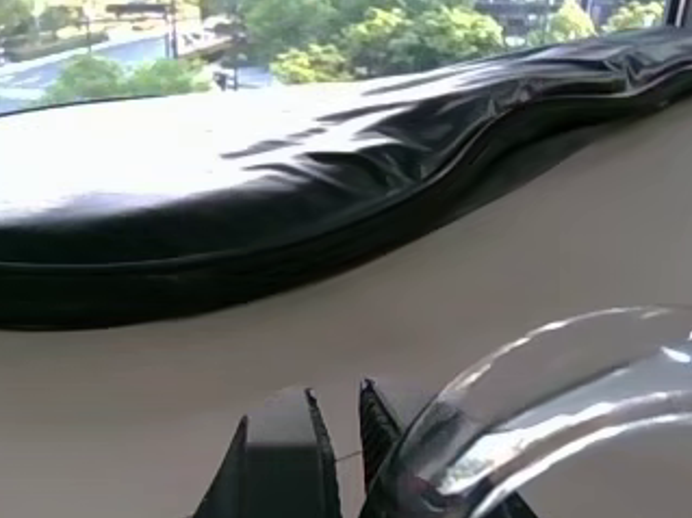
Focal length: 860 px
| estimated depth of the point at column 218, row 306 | 0.279 m |
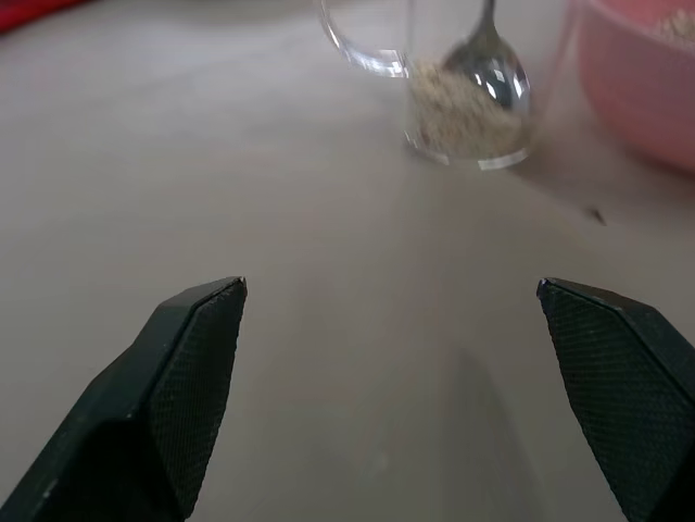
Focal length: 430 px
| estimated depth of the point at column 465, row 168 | 0.191 m |
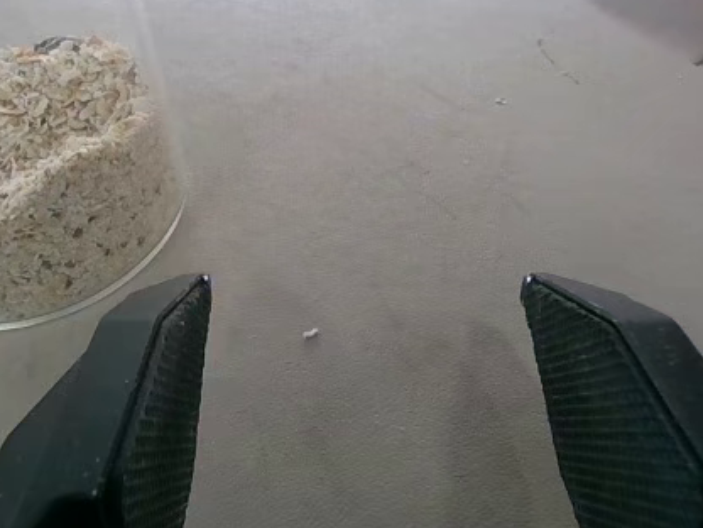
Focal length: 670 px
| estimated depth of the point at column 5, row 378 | 0.125 m |
